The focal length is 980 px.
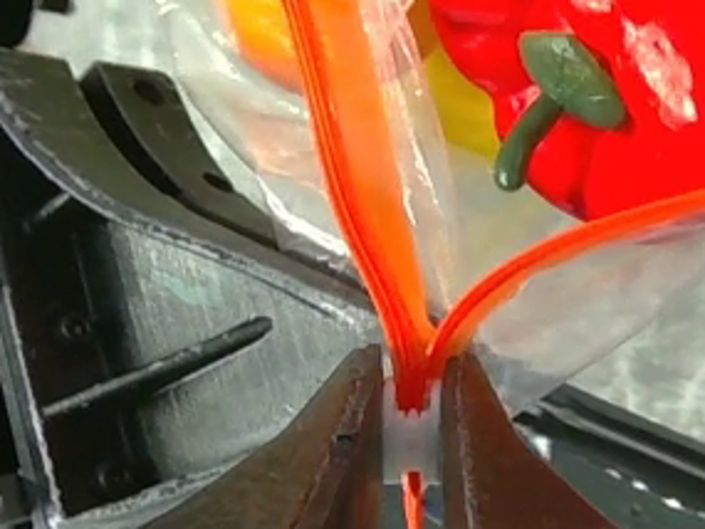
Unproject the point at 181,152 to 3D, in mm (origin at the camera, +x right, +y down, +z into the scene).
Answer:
(-37, -25, 218)

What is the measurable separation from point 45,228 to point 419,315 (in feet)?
0.31

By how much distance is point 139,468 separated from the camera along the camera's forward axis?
0.20 m

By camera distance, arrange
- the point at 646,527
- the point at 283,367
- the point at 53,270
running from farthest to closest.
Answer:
the point at 646,527, the point at 53,270, the point at 283,367

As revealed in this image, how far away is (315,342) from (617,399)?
0.614ft

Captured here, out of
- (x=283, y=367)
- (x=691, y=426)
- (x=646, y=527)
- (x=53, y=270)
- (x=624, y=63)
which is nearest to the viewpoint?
(x=624, y=63)

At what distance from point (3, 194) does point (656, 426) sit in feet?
0.70

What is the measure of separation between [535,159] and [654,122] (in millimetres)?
26

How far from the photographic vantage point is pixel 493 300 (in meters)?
0.15

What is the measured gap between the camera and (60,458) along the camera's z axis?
0.19m

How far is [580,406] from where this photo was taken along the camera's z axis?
34.0 cm

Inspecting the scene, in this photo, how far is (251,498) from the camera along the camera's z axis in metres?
0.09

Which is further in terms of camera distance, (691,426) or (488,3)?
(691,426)

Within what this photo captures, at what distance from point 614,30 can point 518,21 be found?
20 millimetres

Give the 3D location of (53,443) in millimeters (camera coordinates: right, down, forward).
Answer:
(-56, 33, 188)

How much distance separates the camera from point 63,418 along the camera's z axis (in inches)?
7.51

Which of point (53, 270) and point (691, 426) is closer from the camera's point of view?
point (53, 270)

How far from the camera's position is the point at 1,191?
0.662 feet

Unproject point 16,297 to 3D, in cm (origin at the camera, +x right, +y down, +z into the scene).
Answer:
(-6.5, 0.6, 19.5)

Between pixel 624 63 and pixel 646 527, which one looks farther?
pixel 646 527

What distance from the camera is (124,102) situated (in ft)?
0.72

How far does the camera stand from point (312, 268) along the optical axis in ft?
0.57

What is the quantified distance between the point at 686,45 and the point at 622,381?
0.20 m
